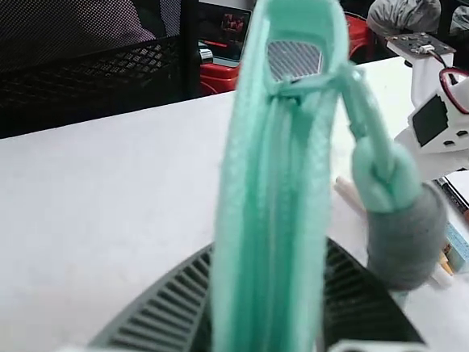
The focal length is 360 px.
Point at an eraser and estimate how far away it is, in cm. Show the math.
Pixel: (463, 258)
Edge pixels: (447, 257), (466, 241)
Apparent size = √((466 − 447)² + (257 − 241)²) = 25 px
Real size ≈ 2.2 cm
Distance from the camera = focal length × real size / apparent size = 360 × 2.2 / 25 = 31.7 cm
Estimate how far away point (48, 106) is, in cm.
64.9
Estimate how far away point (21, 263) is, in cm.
30.3
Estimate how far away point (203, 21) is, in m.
1.241
